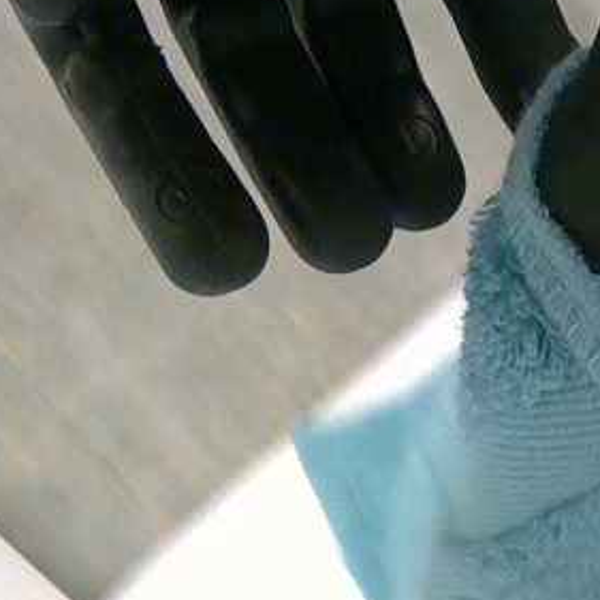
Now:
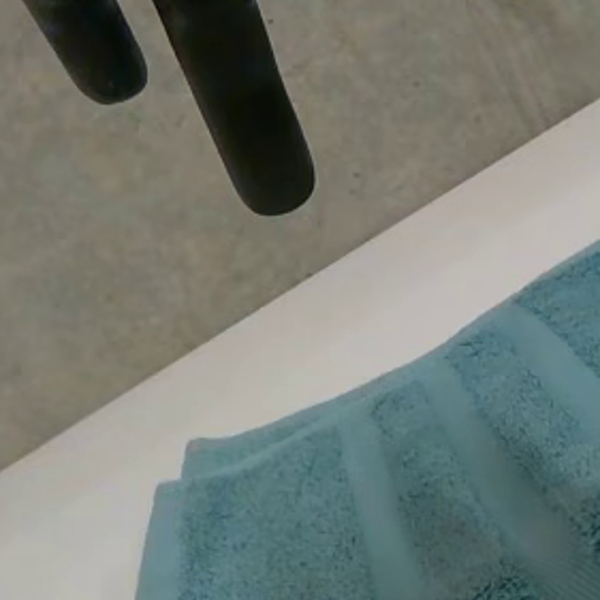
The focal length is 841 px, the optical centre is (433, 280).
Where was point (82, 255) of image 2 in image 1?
[198, 340]
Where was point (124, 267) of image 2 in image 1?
[238, 346]
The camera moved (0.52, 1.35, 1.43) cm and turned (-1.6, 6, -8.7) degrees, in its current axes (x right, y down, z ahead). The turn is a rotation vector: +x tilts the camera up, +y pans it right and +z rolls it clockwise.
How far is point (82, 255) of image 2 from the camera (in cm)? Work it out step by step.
Same point in image 1: (198, 340)
Lens distortion: small
Without the rotation = (198, 340) rotated by (1.6, -6, 8.7) degrees = (96, 274)
Parallax in y = 274 - 255 = 19 px
Pixels from centre = 274 - 280 = -6 px
Depth = (focal length * move down - pixels from centre * move ahead) / parallax = (841 * 1.35 - (-6) * 1.43) / 19 = (1135.35 - (-8.58)) / 19 = 1143.93 / 19 = 60.2 cm
